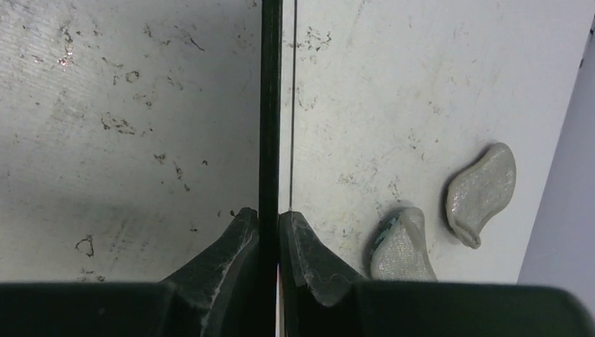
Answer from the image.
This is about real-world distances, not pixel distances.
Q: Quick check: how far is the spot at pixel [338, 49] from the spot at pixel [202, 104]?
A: Around 13.8 centimeters.
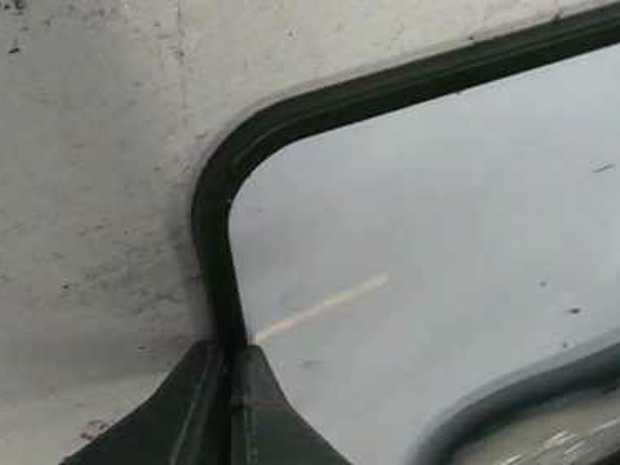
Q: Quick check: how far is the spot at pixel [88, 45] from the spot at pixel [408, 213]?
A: Around 7.0 centimeters.
